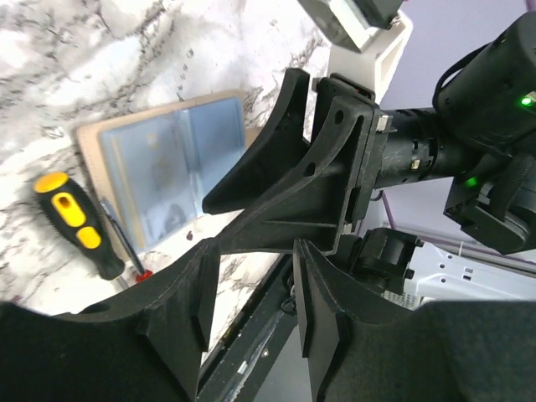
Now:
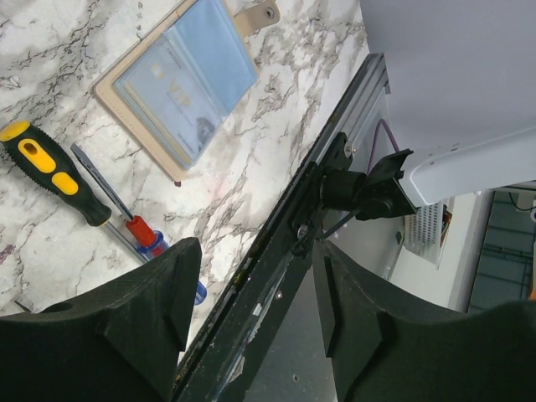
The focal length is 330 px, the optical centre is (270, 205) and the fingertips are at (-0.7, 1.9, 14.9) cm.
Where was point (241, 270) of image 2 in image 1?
[233, 325]
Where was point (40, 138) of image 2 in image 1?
[75, 192]
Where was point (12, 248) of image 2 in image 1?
[19, 298]
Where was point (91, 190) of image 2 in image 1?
[111, 245]
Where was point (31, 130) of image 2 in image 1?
[69, 184]
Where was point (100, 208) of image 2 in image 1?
[116, 262]
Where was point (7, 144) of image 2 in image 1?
[42, 195]
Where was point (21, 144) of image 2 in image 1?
[56, 197]
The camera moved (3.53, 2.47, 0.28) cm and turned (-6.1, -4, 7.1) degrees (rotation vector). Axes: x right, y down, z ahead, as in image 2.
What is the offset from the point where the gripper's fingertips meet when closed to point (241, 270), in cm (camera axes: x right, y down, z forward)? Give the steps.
Same point in image 1: (233, 325)
Lens distortion: small
Without the rotation = (233, 325) rotated by (6.1, 4, -7.1) degrees = (269, 288)
Parallax in x = 269 − 241 = 28 px
Pixels from centre = 269 − 270 = -1 px
Depth = (focal length × move right − pixels from centre × move ahead) ÷ parallax = (330 × 3.53 − (-1) × 0.28) ÷ 28 = (1164.9 − (-0.28)) ÷ 28 = 1165.18 ÷ 28 = 41.6 cm
Right of the camera ≈ -3.7 cm
Down from the camera ≈ 8.3 cm
Offset = (right, down, depth) − fingertips = (-3.7, 8.3, 41.6) − (-0.7, 1.9, 14.9) = (-3.0, 6.4, 26.7) cm
Between the fingers? no
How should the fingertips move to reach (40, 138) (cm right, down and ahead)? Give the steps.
Same point in image 1: (75, 192)
Lens distortion: small
Without the rotation = (75, 192) rotated by (6.1, 4, -7.1) degrees = (102, 180)
Parallax in x = 102 − 40 = 62 px
Pixels from centre = 102 − 270 = -168 px
Depth = (focal length × move right − pixels from centre × move ahead) ÷ parallax = (330 × 3.53 − (-168) × 0.28) ÷ 62 = (1164.9 − (-47.04)) ÷ 62 = 1211.94 ÷ 62 = 19.5 cm
Right of the camera ≈ -13.8 cm
Down from the camera ≈ -4.0 cm
Offset = (right, down, depth) − fingertips = (-13.8, -4.0, 19.5) − (-0.7, 1.9, 14.9) = (-13.1, -5.9, 4.6) cm
Between the fingers? no
